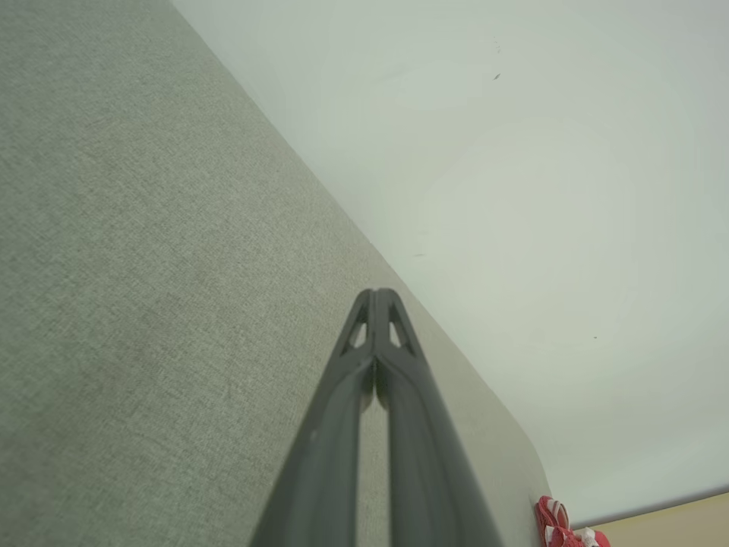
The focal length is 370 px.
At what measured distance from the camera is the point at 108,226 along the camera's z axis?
0.577ft

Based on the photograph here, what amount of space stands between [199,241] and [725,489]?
58.39 inches

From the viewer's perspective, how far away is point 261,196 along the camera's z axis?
0.296 m

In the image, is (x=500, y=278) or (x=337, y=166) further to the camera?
(x=500, y=278)

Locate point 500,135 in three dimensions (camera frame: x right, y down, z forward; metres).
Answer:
(0.197, -0.200, 0.533)

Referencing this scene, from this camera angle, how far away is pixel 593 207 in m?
0.580

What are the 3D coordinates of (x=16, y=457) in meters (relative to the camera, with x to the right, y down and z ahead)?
(-0.114, 0.060, 0.113)

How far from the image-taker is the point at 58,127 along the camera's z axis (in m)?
0.179

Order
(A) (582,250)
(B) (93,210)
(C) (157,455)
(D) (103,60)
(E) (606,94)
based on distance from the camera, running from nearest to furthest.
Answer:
1. (C) (157,455)
2. (B) (93,210)
3. (D) (103,60)
4. (E) (606,94)
5. (A) (582,250)

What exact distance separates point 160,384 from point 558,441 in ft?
3.349

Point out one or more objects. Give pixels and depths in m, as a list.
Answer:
- garment (559, 529): 0.438 m

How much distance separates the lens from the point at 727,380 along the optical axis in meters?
0.759

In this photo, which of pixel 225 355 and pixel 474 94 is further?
pixel 474 94

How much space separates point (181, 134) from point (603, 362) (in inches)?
33.69

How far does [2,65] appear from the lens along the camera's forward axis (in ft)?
0.559

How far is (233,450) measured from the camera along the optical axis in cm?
17.4

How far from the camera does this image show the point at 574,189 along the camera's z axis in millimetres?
567

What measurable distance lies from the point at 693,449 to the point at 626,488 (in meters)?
0.219
